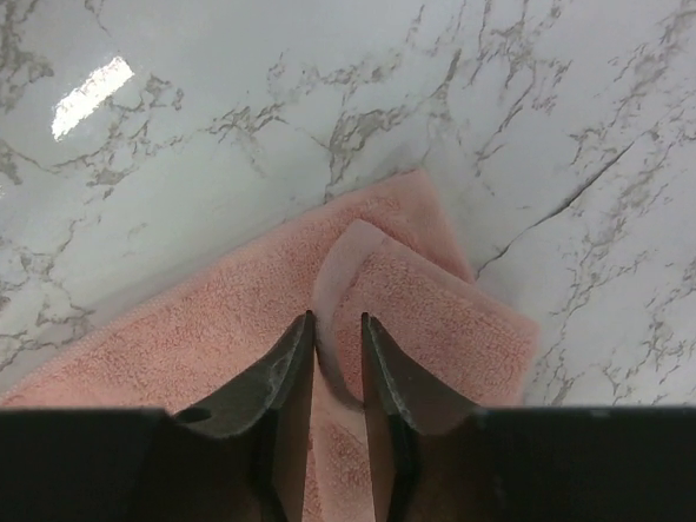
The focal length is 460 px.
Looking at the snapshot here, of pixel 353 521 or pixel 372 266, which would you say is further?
pixel 353 521

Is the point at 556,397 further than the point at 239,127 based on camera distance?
Yes

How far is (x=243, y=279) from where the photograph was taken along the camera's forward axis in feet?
0.510

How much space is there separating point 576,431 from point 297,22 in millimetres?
147

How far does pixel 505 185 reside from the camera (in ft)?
0.578

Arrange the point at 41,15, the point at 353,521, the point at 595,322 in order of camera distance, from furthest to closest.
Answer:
1. the point at 595,322
2. the point at 353,521
3. the point at 41,15

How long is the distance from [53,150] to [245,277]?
0.233 feet

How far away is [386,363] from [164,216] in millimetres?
94

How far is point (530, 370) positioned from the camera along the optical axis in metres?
0.200

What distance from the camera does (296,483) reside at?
4.08 inches

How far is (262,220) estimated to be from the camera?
160 millimetres

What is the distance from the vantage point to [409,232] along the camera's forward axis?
0.544 ft

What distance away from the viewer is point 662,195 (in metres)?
0.192

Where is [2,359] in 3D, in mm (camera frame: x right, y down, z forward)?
(-118, 34, 153)

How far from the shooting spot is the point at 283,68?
149 millimetres

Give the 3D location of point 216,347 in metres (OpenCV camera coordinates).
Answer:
(-0.045, 0.030, 0.157)

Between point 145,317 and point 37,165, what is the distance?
0.058m

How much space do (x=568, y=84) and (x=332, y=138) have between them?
91mm

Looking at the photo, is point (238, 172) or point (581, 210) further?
point (581, 210)

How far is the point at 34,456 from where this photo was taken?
3.2cm

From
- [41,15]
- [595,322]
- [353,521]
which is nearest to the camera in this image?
[41,15]

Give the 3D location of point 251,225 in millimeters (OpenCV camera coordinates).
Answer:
(-34, -12, 160)

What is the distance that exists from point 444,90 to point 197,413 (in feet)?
0.442
